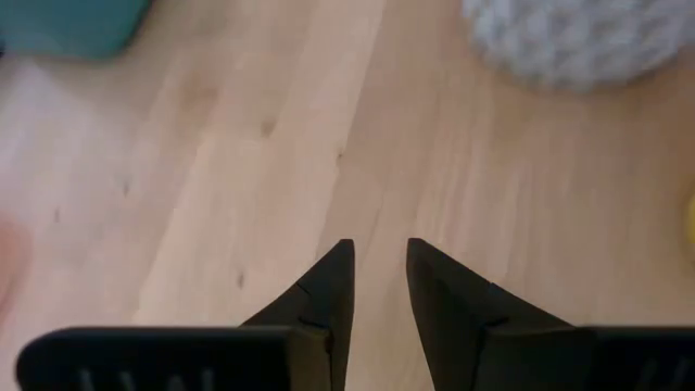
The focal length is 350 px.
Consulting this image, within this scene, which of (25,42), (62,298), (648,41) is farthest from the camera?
(25,42)

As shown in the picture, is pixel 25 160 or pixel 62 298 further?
pixel 25 160

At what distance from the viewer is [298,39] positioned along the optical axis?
227mm

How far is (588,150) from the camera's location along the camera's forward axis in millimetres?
174

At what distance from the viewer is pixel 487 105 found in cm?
19.1

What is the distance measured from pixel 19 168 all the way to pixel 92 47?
9.6 centimetres

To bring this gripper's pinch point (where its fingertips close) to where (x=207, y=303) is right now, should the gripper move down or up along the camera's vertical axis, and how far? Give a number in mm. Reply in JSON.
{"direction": "down", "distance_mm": 36}

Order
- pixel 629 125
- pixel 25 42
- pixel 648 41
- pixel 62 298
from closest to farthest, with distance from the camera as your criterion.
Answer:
pixel 648 41 → pixel 629 125 → pixel 62 298 → pixel 25 42

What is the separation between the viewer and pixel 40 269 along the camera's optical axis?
20.8 cm

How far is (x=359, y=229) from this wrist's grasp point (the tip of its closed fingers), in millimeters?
73

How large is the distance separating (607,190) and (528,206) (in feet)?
0.12

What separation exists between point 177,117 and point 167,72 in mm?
39

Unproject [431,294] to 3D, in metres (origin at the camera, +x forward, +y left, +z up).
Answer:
(0.083, -0.019, -0.022)

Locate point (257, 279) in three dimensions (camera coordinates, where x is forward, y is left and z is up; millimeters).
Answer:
(184, 48, -42)

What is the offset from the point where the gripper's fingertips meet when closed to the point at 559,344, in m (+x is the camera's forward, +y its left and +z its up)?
(-0.069, -0.014, 0.002)

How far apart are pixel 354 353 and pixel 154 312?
11.1cm

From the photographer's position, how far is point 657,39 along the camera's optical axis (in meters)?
0.14

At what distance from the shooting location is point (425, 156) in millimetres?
188

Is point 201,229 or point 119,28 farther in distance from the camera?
point 119,28

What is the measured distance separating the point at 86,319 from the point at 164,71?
0.534 feet

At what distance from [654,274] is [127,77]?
325 mm

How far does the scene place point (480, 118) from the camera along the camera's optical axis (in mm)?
190

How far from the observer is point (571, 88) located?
0.593ft

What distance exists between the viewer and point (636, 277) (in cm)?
15.3

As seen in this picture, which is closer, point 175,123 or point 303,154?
point 303,154

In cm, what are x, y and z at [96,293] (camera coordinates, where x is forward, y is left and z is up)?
(19.8, 14.4, -5.4)

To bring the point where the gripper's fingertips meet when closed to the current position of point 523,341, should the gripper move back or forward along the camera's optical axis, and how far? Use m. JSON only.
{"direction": "back", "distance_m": 0.062}
